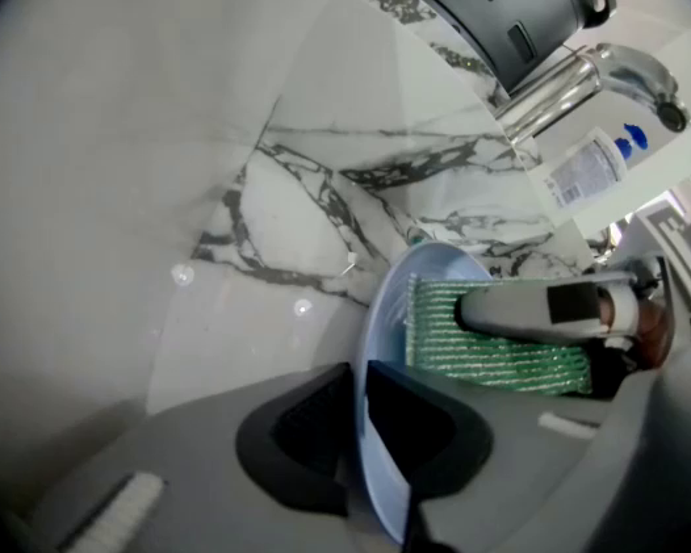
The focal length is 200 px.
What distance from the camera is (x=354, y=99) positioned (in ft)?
0.378

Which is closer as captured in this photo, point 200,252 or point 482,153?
point 200,252

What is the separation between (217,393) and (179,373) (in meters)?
0.019

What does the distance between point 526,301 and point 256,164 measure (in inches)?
7.65

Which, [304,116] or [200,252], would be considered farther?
[304,116]

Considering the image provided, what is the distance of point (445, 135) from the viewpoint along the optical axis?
132 mm

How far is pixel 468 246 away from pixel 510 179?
0.408ft

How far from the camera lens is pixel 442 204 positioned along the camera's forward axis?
0.201m

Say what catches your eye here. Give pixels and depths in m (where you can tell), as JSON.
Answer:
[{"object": "blue plate", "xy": [382, 319]}, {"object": "marble sink", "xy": [296, 218], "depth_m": 0.132}]

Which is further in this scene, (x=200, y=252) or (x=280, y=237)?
(x=280, y=237)

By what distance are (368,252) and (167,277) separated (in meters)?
0.134

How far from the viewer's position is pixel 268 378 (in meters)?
0.089

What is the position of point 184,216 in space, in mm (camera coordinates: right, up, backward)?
(-91, 33, -91)

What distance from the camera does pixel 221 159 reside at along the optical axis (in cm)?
11.4

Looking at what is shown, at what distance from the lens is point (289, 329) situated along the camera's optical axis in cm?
10.3

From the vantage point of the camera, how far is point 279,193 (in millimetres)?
132

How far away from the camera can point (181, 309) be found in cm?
7.7

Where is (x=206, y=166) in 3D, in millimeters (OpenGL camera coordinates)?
(-94, 74, -107)
